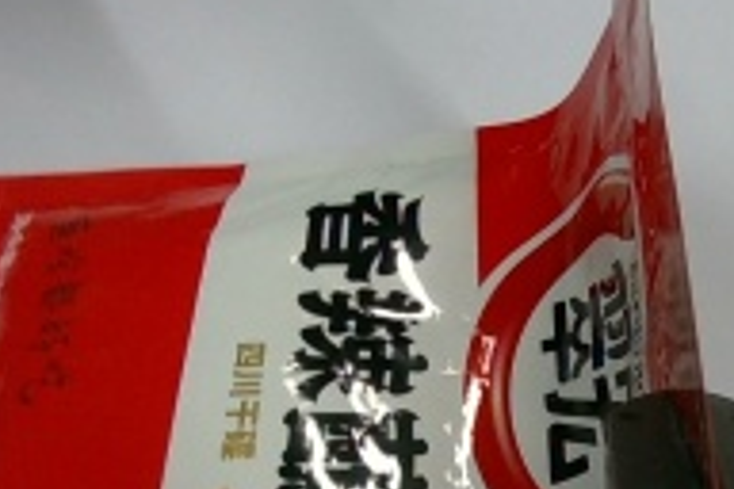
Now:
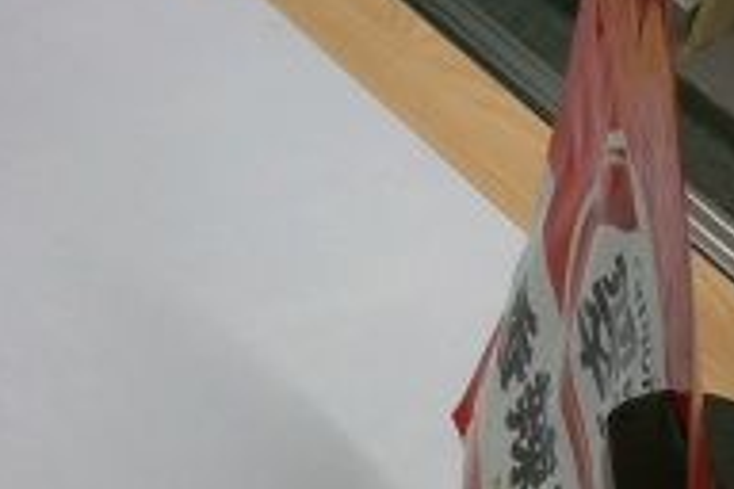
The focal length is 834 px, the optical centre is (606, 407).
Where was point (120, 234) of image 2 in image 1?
out of view
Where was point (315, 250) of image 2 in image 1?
out of view
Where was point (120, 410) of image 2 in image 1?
out of view
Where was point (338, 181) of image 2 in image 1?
out of view
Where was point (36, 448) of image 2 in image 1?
out of view
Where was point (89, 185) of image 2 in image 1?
out of view
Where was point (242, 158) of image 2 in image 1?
out of view
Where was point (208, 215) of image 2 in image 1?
out of view
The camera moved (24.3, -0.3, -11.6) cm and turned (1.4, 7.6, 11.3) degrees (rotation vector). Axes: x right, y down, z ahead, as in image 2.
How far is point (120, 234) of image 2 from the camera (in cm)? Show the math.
Match in image 1: out of view, so can't triangulate
Depth ≈ 38.8 cm
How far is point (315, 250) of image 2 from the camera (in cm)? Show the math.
Match in image 1: out of view, so can't triangulate
Depth ≈ 41.1 cm
